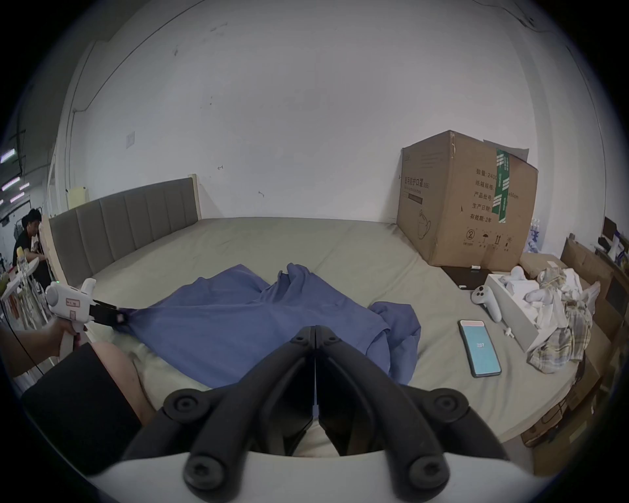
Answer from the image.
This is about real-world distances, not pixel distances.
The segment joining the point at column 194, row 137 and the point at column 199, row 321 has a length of 148.9 cm.
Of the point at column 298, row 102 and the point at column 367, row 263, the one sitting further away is the point at column 298, row 102.
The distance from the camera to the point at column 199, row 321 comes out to 34.5 cm.
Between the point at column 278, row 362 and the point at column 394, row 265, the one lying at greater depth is the point at column 394, row 265.
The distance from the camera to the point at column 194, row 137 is 110.3 cm.
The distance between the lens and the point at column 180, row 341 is 28.2 cm.
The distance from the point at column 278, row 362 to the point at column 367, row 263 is 59.1 cm.
